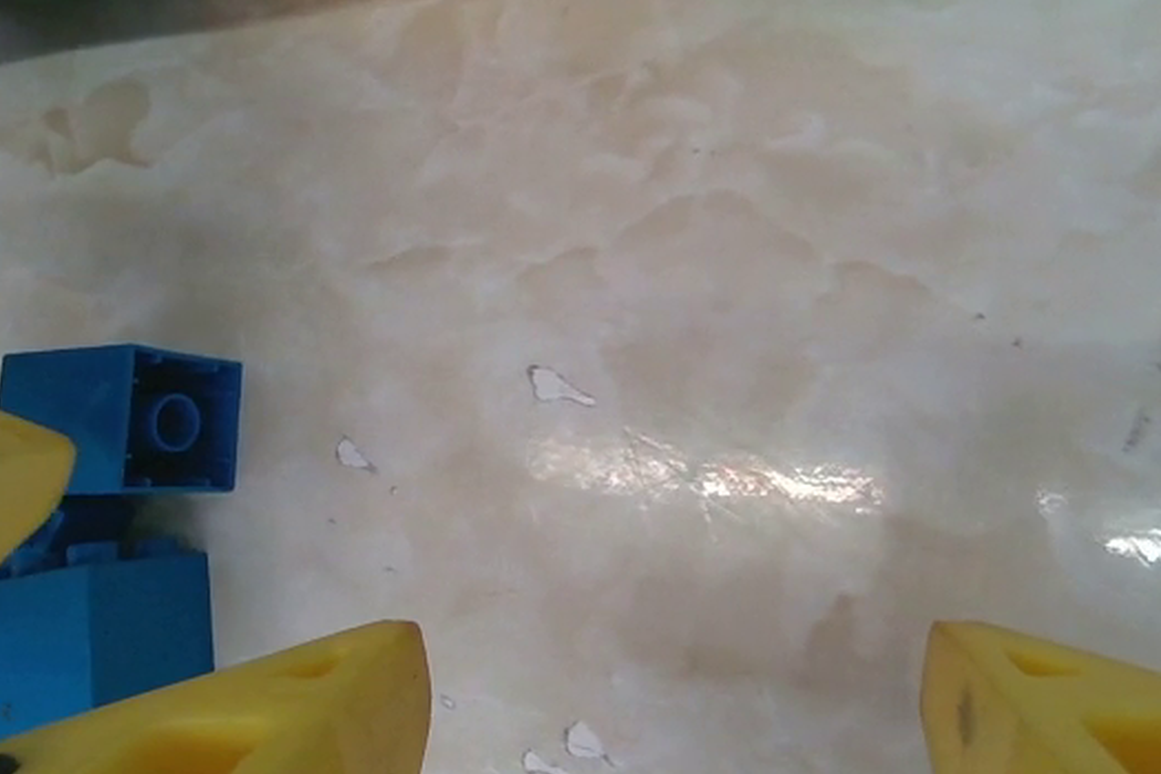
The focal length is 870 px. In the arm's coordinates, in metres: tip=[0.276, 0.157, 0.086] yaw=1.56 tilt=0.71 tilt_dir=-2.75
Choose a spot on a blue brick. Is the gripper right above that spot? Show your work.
Blue brick: at (147, 414)
Where the gripper would land: (802, 596)
Gap right in the image ≈ -0.136 m
Gap up in the image ≈ 0.037 m
Image right, in the arm's axes = (cos(yaw), sin(yaw)) = (cos(1.56), sin(1.56)) = (0.011, 1.000)
Image up, in the arm's axes = (-sin(yaw), cos(yaw)) = (-1.000, 0.011)
Move = gap right × image right + gap up × image up = -0.136 × (0.011, 1.000) + 0.037 × (-1.000, 0.011) = (-0.038, -0.136) m
Goal = tip + move = (0.276, 0.157) + (-0.038, -0.136) = (0.238, 0.021) m
Distance to move = √((-0.038)² + (-0.136)²) = 0.141 m
Lined up (within 0.02 m)? 0.141 ≥ 0.02, so no
